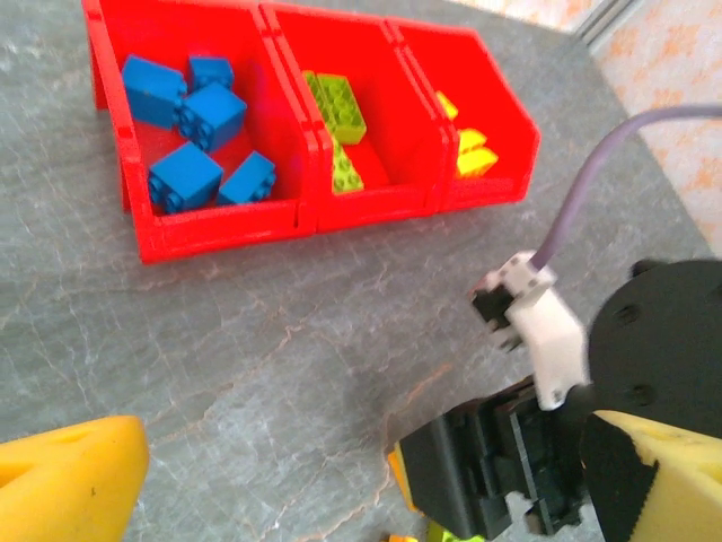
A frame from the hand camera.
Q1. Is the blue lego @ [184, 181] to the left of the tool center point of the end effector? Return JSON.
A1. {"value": true}

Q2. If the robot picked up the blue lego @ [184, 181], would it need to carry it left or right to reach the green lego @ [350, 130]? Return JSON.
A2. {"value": "right"}

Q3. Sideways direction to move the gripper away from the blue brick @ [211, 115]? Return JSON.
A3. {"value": "right"}

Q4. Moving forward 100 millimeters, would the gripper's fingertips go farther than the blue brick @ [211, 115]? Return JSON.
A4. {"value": false}

